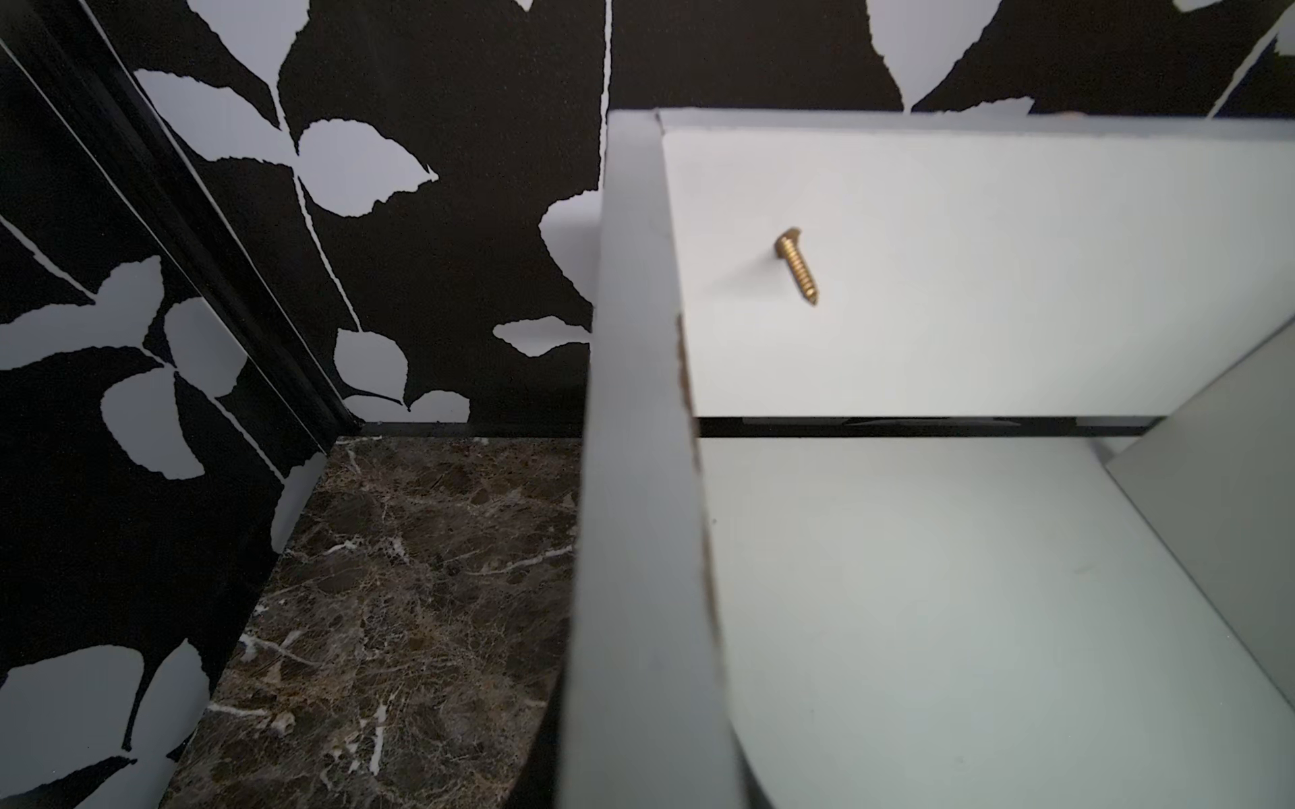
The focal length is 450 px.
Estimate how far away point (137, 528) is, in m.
0.319
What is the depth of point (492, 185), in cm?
33.3
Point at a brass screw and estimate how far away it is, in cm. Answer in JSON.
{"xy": [799, 267], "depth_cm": 10.4}
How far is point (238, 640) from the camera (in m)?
0.360
